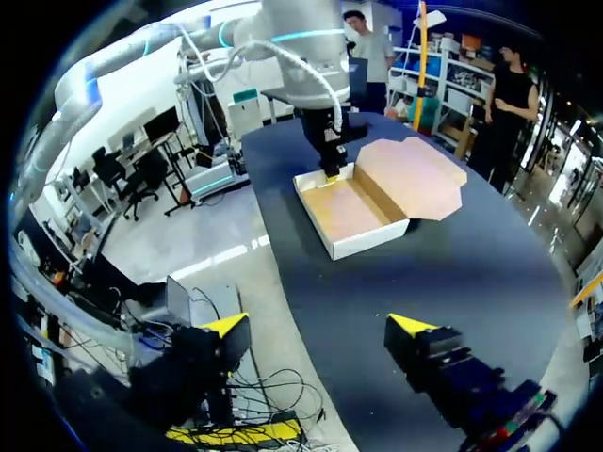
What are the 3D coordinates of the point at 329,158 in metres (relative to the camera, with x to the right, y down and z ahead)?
(0.026, -0.157, 0.348)

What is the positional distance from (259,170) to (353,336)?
1.511ft

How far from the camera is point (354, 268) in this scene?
0.301 m

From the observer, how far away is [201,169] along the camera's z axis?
4.933ft

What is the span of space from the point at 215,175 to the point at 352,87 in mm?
1389

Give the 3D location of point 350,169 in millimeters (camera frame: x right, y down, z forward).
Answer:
(81, -166, 423)

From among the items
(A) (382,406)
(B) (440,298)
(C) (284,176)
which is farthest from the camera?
(C) (284,176)

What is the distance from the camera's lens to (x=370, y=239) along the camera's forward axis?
30.6cm

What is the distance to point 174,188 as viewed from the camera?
195.8cm

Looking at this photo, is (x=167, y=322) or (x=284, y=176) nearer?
(x=284, y=176)

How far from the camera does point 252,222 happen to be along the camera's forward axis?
145.4 cm

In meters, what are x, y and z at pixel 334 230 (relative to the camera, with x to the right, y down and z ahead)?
(0.033, -0.021, 0.349)

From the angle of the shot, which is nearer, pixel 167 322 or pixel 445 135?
pixel 167 322

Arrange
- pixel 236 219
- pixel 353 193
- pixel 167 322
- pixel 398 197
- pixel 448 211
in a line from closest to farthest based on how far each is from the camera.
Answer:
pixel 448 211, pixel 398 197, pixel 353 193, pixel 167 322, pixel 236 219

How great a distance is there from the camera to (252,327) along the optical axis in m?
0.953

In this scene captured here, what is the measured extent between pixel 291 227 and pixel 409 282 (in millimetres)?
226

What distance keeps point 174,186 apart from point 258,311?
2.084 meters

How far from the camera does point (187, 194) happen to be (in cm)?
159.2

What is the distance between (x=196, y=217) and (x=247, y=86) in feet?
7.122

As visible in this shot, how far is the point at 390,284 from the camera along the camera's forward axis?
0.279 metres

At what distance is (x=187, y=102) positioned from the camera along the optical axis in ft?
3.631

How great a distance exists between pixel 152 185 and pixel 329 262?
2.877 meters

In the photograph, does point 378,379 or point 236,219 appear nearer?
point 378,379
